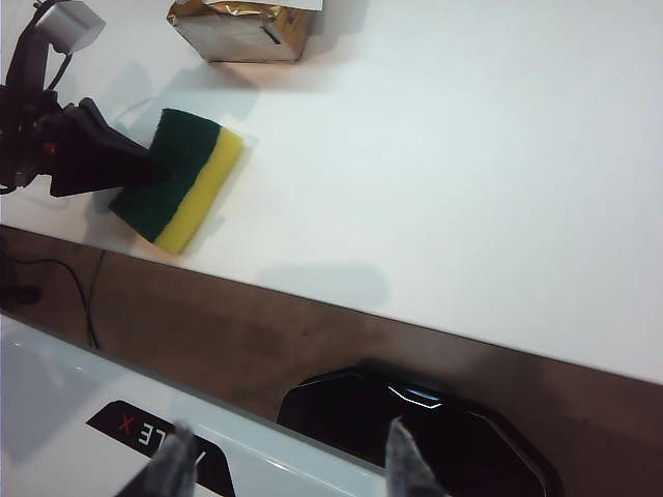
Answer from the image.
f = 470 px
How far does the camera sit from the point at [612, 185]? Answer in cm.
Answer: 25.3 cm
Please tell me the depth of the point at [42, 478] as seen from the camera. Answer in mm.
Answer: 380 mm
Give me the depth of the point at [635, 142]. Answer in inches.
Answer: 10.0 in
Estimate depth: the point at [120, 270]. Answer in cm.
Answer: 152.6 cm
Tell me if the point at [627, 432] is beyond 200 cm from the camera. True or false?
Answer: false
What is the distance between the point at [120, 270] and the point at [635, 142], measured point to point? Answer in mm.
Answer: 1541 mm
